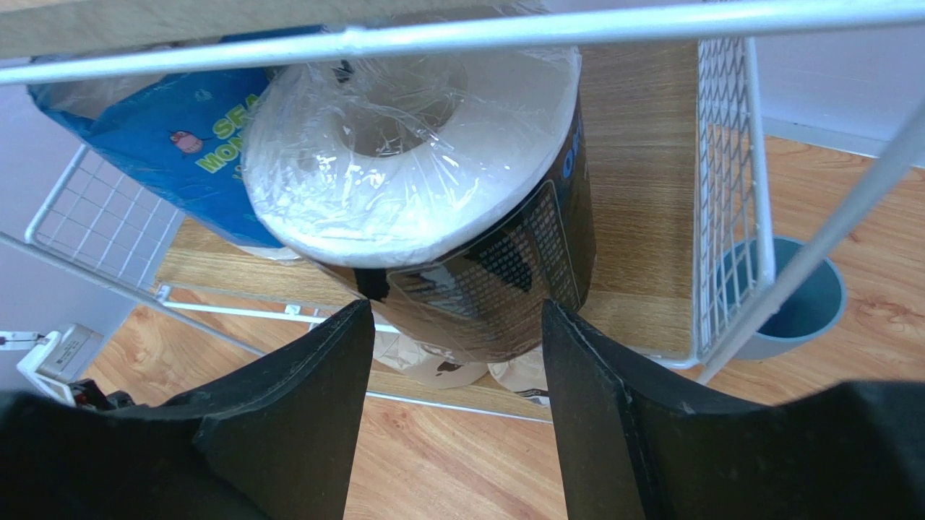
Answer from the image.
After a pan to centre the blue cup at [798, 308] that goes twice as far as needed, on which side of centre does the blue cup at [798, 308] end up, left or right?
left
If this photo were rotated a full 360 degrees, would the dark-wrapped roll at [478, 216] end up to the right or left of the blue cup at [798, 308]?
left
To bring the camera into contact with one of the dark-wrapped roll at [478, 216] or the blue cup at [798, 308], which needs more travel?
the blue cup
